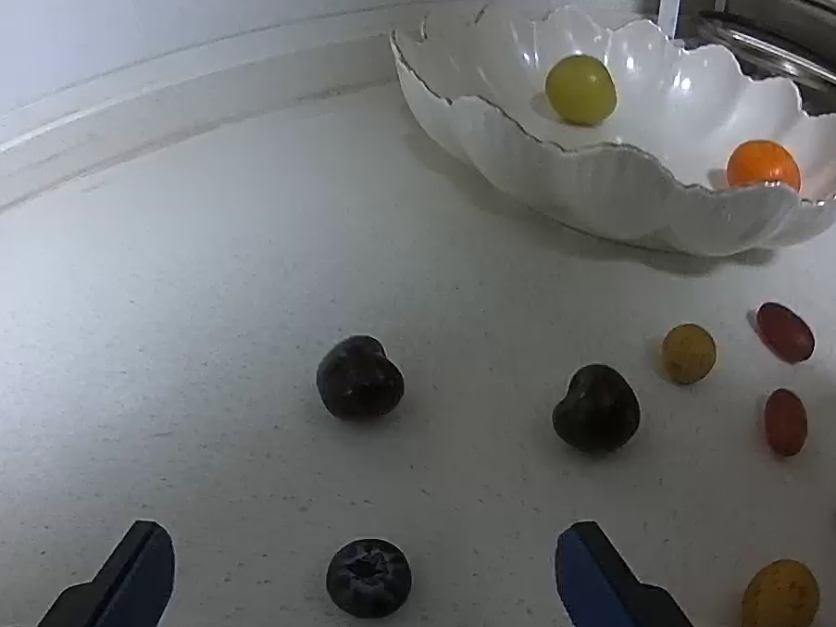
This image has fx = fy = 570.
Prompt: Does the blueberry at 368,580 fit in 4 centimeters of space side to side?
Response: yep

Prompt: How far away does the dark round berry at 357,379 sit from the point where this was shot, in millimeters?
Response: 179 millimeters

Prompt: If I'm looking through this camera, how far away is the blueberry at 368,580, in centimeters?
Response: 14.1 centimeters

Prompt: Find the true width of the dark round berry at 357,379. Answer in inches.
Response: 1.0 inches

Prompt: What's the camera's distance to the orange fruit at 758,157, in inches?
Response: 9.5 inches

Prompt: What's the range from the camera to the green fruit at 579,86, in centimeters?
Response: 30.6 centimeters

